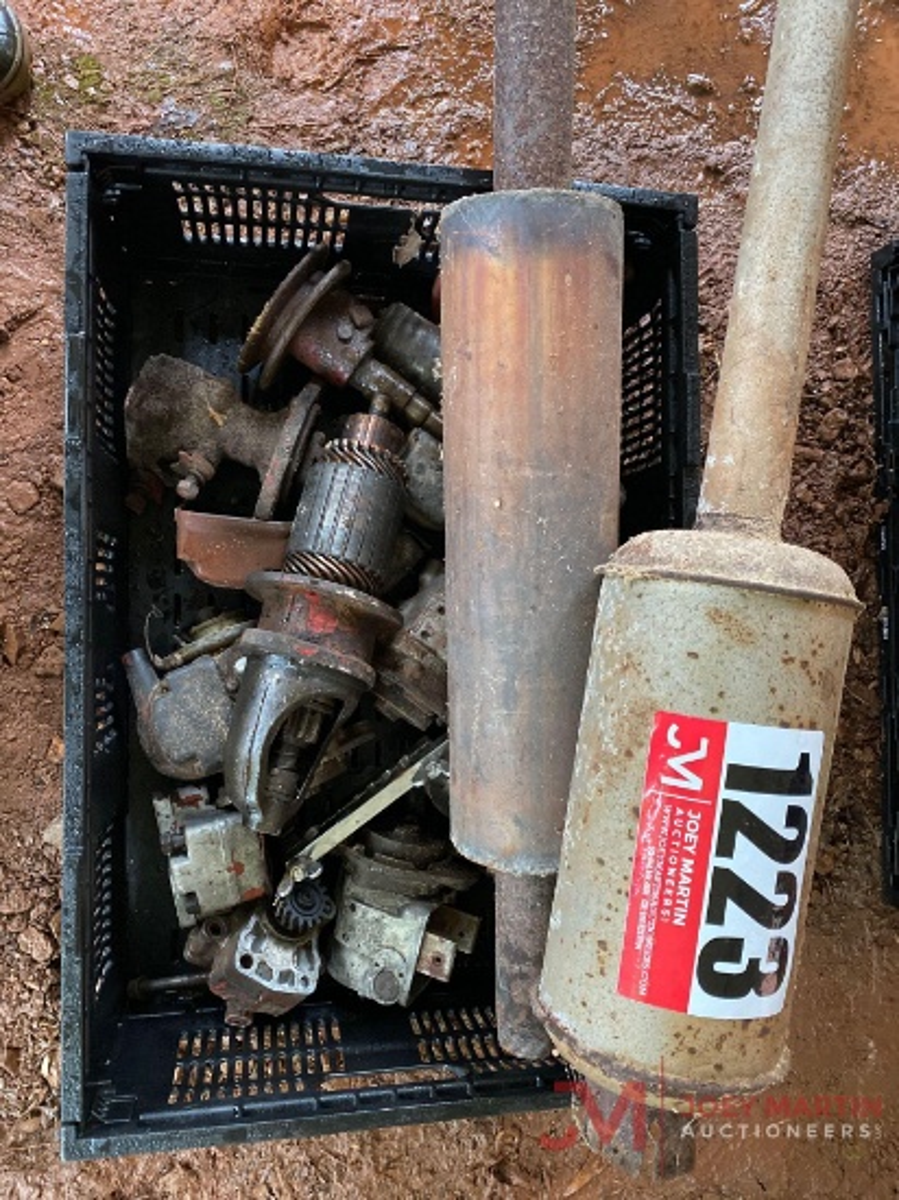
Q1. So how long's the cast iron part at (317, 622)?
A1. around 26.1 cm

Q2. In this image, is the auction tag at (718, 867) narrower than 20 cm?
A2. Yep.

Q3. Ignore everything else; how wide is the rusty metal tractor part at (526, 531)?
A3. About 8.6 cm across.

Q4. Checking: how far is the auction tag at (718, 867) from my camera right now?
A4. The depth is 76.8 cm.

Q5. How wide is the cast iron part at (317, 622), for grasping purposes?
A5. That'd be about 9.1 cm.

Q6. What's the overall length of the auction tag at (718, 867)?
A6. around 14.6 cm

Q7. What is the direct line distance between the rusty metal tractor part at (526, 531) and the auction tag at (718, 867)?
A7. roughly 19.8 cm

